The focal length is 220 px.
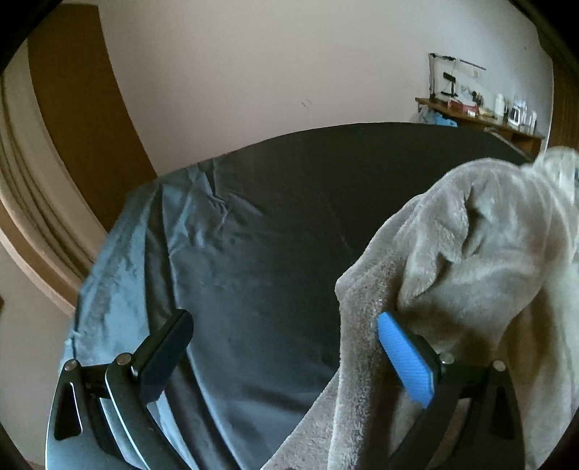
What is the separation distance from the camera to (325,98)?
1.355 meters

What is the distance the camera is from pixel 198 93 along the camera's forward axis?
112.5 centimetres

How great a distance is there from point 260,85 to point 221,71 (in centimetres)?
28.5

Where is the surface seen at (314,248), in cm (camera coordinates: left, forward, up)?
(-3.1, 25.9, -0.8)

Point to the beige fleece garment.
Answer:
(366, 416)

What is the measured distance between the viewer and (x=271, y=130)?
1.456m

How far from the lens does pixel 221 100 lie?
3.959 feet

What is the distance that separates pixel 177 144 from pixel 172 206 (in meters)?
1.287

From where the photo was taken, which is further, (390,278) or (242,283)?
(242,283)

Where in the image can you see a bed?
(275, 224)

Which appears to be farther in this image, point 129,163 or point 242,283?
point 129,163

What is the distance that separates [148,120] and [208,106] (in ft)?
1.437

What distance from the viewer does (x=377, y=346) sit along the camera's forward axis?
3.69 inches

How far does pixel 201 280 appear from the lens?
0.848ft

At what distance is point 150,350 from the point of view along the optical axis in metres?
0.063

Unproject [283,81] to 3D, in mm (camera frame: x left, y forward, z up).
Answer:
(35, 1211, 1079)

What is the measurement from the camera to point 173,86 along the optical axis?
3.367 ft

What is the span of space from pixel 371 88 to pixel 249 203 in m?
1.653
